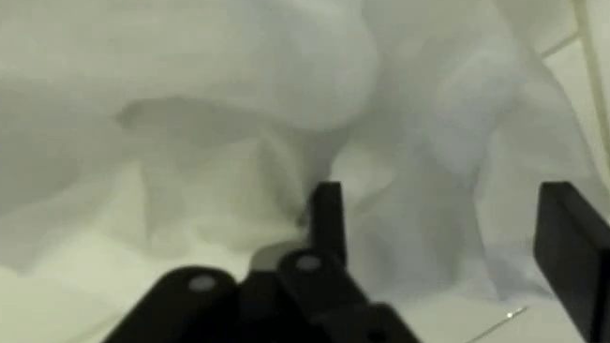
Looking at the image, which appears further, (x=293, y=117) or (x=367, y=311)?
(x=293, y=117)

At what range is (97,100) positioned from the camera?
16.1cm

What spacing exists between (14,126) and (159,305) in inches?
2.85

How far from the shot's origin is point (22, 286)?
0.621ft

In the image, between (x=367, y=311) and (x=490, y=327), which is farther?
(x=490, y=327)

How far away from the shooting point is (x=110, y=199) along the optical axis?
174 millimetres

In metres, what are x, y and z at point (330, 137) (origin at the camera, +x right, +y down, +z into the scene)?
(0.007, -0.009, 0.177)

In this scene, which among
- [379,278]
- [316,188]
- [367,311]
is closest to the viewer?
[367,311]

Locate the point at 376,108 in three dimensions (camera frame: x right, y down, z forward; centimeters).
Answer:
(1.9, -1.7, 17.9)

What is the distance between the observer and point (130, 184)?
17.2 centimetres

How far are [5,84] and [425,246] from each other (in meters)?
0.110

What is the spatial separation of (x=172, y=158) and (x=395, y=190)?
0.058 meters

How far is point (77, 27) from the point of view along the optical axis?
151 millimetres

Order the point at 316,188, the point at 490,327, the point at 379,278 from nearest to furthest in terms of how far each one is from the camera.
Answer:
the point at 316,188, the point at 379,278, the point at 490,327

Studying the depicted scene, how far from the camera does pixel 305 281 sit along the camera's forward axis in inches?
4.74

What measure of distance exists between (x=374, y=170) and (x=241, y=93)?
40 millimetres

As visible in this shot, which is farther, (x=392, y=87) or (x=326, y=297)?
(x=392, y=87)

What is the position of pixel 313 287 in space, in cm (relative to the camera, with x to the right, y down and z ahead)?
(0.1, 2.0, 11.8)

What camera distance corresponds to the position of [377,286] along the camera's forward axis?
0.596ft

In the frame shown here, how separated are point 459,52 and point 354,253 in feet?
0.195

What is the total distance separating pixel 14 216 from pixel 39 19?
52 mm

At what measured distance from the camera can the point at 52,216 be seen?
174 mm

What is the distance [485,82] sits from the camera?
0.180m
